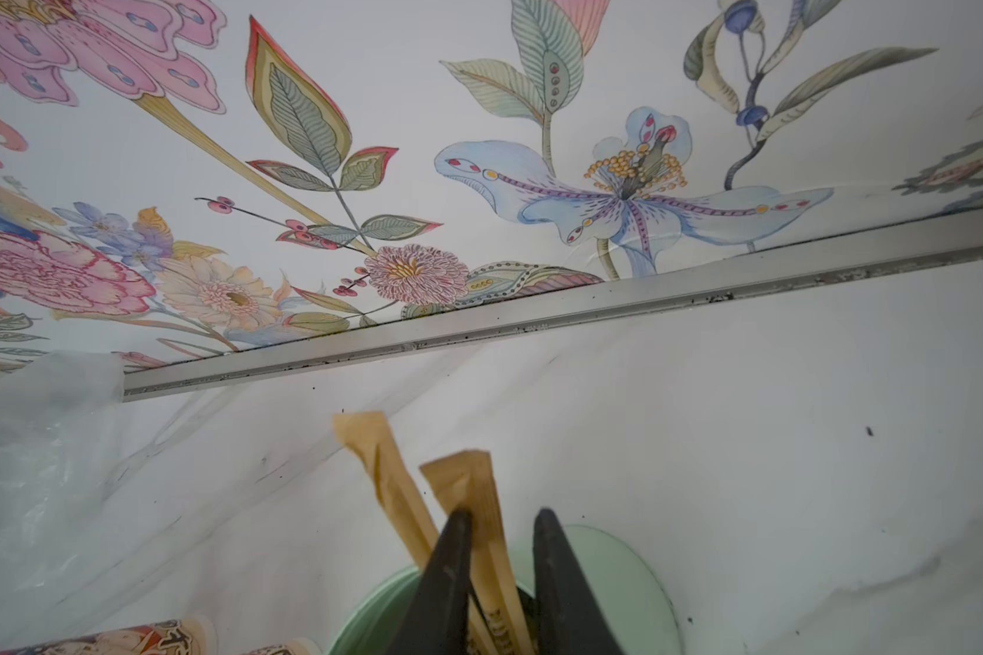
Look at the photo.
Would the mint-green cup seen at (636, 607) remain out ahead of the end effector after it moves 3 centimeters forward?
Yes.

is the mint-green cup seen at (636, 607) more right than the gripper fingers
Yes.

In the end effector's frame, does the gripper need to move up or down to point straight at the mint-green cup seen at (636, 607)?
Down.

